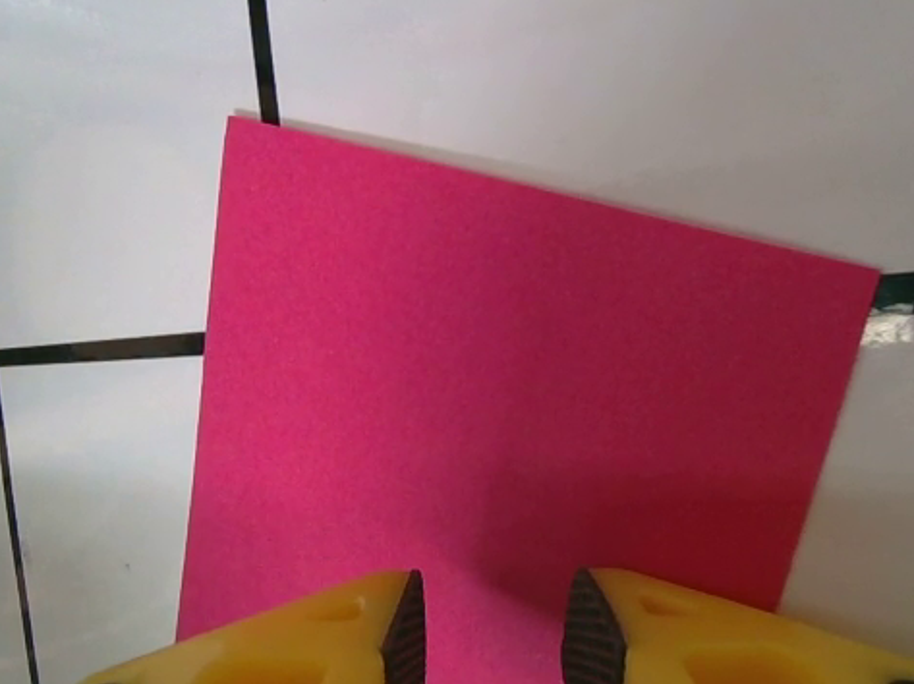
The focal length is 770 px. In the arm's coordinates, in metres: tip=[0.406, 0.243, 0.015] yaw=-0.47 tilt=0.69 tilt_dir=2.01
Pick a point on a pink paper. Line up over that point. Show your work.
Pink paper: at (482, 383)
Going straight down, the gripper lands at: (526, 592)
Offset right in the image ≈ -0.006 m
Offset up in the image ≈ 0.027 m
Image right, in the arm's axes = (cos(yaw), sin(yaw)) = (cos(-0.47), sin(-0.47)) = (0.892, -0.453)
Image up, in the arm's axes = (-sin(yaw), cos(yaw)) = (0.453, 0.892)
Move = offset right · image right + offset up · image up = -0.006 · (0.892, -0.453) + 0.027 · (0.453, 0.892) = (0.007, 0.027) m
Goal = tip + move = (0.406, 0.243) + (0.007, 0.027) = (0.413, 0.270) m
Distance to move = √(0.007² + 0.027²) = 0.028 m
Lined up to begin with (within 0.02 m)? 0.028 ≥ 0.02, so no
